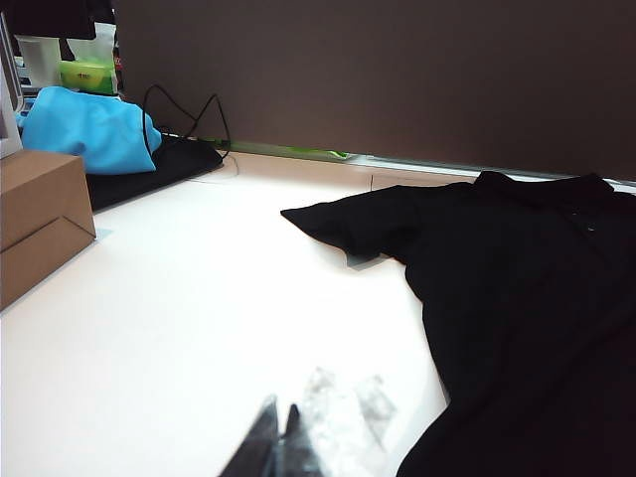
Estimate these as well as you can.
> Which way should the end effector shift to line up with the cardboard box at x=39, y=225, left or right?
Relative to the end effector, the cardboard box at x=39, y=225 falls on the left.
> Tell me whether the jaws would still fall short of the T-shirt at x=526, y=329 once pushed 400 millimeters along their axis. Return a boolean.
False
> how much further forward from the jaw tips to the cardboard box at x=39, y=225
To be level with the cardboard box at x=39, y=225, the gripper must still advance 28.0 centimeters.
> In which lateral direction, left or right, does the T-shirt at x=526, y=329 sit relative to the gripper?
Relative to the gripper, the T-shirt at x=526, y=329 is on the right.
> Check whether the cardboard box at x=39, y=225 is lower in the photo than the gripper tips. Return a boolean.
False.
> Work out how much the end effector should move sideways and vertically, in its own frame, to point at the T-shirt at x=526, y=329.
To line the gripper up with the T-shirt at x=526, y=329 in its own frame, it should move 16.7 centimeters right and 15.9 centimeters down.
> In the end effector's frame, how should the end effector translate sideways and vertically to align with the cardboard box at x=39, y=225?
Aligning the claw with the cardboard box at x=39, y=225 in the gripper frame takes 24.0 centimeters left and 9.8 centimeters down.
